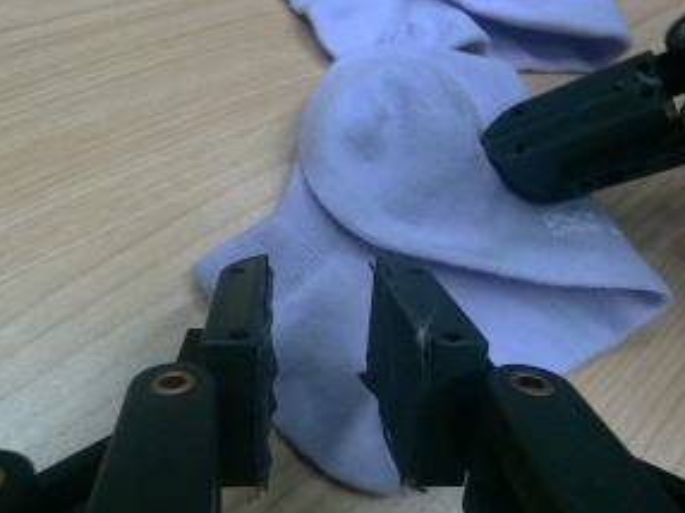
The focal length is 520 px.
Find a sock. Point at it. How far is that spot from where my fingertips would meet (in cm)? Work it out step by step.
Where the fingertips would meet: pixel (320, 315), depth ≈ 11.2 cm
Sock: pixel (549, 34), depth ≈ 17.5 cm
Forward = object depth − fingertip depth = 17.5 − 11.2 = 6.3 cm
Right of the fingertips ≈ 8.4 cm
Down from the fingertips ≈ -9.1 cm
Distance = √(forward² + right² + down²) = √(6.3² + 8.4² + (-9.1)²) = 13.9 cm
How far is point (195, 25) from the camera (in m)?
0.17
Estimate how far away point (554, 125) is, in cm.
11.9
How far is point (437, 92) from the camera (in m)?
0.13
